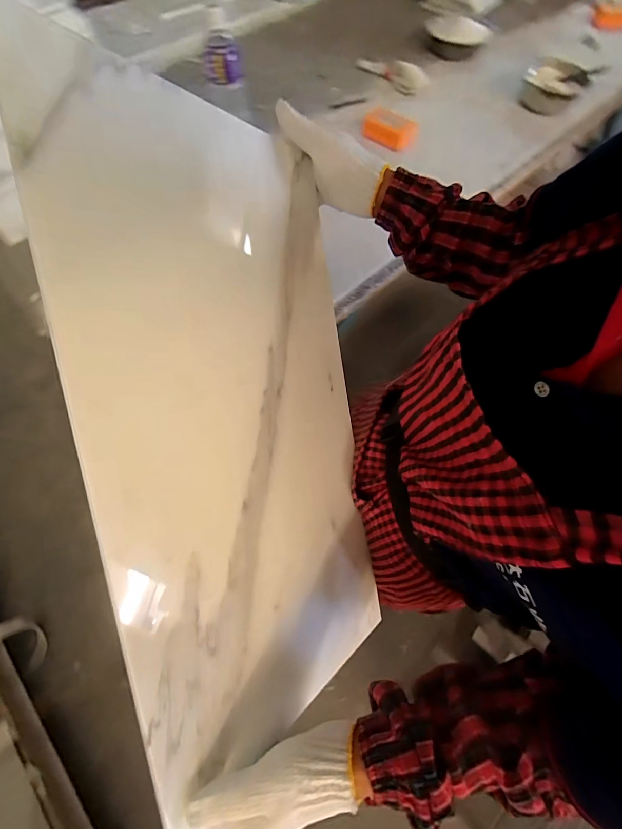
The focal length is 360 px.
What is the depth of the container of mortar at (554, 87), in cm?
77.8
